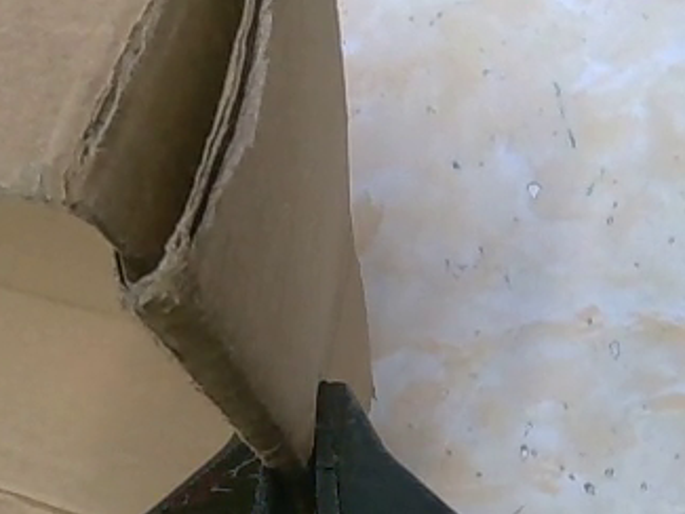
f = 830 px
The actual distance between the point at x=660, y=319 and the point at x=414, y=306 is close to 75mm.
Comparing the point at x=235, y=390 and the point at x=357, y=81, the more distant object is the point at x=357, y=81.
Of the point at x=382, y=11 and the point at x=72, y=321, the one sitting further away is the point at x=382, y=11.
